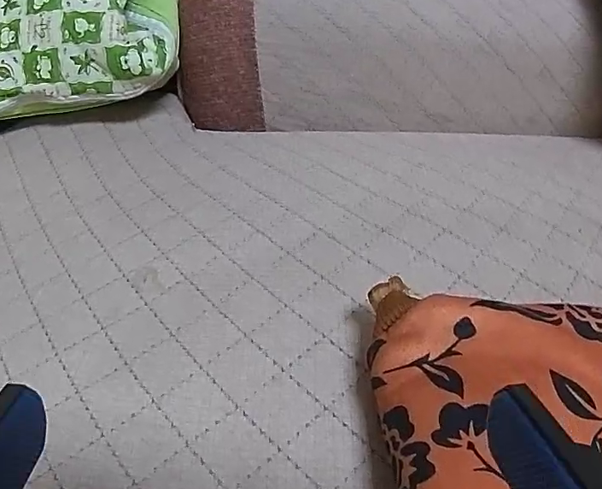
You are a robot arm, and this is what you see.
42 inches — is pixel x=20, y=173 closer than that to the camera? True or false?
true

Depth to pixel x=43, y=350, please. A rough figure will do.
The depth is 29 centimeters.

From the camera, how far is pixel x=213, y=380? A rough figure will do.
That's 28 centimeters.

